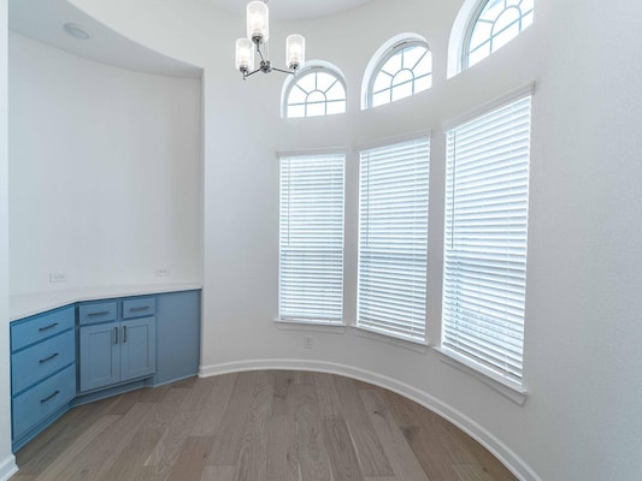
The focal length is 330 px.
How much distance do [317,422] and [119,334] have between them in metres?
1.80

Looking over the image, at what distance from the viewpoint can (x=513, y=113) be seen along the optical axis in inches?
82.2

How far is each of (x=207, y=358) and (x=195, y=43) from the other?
3.09 meters

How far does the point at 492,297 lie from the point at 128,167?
3376 mm

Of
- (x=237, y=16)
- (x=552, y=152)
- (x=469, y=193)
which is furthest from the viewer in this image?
(x=237, y=16)

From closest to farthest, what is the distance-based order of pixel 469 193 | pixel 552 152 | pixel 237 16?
pixel 552 152 < pixel 469 193 < pixel 237 16

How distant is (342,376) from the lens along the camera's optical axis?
3288mm

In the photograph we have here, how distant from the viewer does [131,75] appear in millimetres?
3146

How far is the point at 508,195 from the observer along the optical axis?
211cm

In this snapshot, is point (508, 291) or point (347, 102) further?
point (347, 102)

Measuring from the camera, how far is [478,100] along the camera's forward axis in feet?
7.66

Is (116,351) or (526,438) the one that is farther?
(116,351)

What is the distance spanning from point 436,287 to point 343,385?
128 centimetres

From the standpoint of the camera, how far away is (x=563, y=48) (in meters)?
1.77

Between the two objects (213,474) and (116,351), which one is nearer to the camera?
(213,474)

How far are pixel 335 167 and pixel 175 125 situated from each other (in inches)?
68.3

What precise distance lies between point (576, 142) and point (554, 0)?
2.61 ft

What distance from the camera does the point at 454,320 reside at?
257cm

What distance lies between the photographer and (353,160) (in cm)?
323

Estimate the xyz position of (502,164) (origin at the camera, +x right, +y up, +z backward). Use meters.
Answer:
(1.14, 0.48, -2.16)

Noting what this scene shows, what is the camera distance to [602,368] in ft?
5.04

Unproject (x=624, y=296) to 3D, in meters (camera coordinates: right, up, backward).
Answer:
(1.24, -0.23, -1.45)

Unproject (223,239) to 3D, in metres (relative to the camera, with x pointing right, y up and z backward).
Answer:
(-0.99, 0.01, -3.23)
